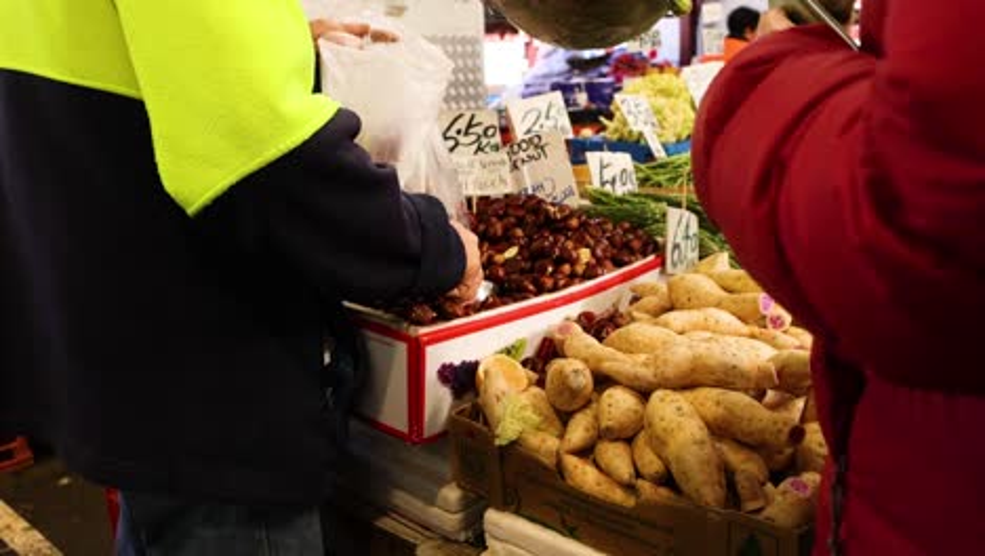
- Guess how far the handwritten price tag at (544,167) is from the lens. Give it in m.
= 2.419
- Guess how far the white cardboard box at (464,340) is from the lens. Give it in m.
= 1.815
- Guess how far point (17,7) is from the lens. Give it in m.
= 1.470
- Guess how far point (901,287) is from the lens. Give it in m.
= 1.032
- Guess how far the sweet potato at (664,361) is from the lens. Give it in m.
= 1.720
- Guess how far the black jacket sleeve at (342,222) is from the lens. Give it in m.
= 1.485
